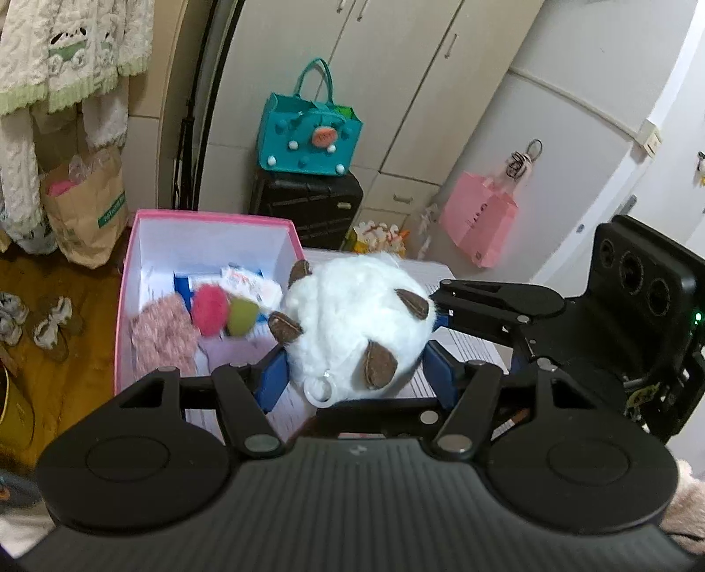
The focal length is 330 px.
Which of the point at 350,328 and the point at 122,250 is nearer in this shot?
the point at 350,328

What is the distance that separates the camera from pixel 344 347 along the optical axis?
0.124m

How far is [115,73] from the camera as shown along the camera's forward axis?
24.08 inches

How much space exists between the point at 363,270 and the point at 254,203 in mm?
979

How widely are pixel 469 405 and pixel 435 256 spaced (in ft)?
4.661

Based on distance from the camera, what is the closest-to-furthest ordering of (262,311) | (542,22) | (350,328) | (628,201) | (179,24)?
1. (350,328)
2. (262,311)
3. (179,24)
4. (628,201)
5. (542,22)

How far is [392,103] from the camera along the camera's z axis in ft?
3.532

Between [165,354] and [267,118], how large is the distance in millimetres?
726

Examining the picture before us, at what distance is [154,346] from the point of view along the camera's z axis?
0.948ft

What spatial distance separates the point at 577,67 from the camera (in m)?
0.789

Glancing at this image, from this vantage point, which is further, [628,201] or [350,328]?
[628,201]

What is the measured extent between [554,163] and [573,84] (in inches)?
12.47

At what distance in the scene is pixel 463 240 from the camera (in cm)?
120.8

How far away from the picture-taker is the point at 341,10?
77.1cm

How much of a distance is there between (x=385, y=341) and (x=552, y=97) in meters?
1.245

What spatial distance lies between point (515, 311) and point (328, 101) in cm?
102.9

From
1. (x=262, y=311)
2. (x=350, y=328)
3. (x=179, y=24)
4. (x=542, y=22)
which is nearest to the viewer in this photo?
(x=350, y=328)

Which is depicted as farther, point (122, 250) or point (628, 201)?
point (122, 250)

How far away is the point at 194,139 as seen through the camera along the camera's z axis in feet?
3.679

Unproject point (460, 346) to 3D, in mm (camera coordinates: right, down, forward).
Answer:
(180, 130, 538)

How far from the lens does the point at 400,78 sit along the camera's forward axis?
1.011 m

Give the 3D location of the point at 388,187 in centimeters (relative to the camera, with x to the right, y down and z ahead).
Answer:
(13.9, -36.0, 137.4)

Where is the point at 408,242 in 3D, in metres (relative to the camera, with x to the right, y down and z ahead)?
(0.245, -0.138, 1.515)
